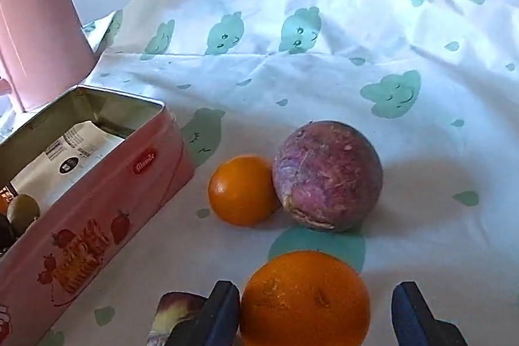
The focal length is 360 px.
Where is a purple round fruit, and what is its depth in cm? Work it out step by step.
Location: (327, 170)
Endpoints: (278, 151), (376, 200)
Apparent size = sqrt((376 - 278)^2 + (200 - 151)^2) = 110 px
Actual size: about 4.8 cm
Distance from the camera = focal length * actual size / apparent size = 360 * 4.8 / 110 = 15.7 cm
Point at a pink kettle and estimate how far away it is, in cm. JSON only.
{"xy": [29, 20], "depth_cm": 29.8}
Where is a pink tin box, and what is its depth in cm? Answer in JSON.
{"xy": [154, 156], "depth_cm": 18.5}
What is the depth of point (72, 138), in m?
0.262
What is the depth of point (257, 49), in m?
0.342
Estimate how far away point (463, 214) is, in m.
0.172
